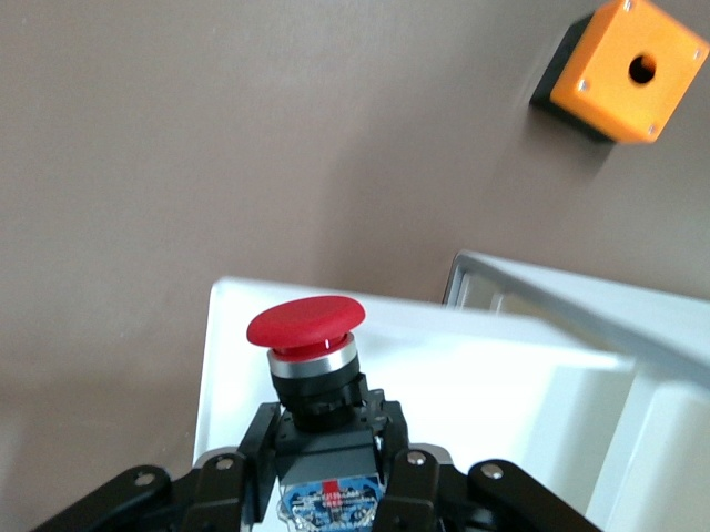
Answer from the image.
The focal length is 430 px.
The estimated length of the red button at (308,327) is 3.8 cm.
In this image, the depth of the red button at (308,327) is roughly 13.6 cm.
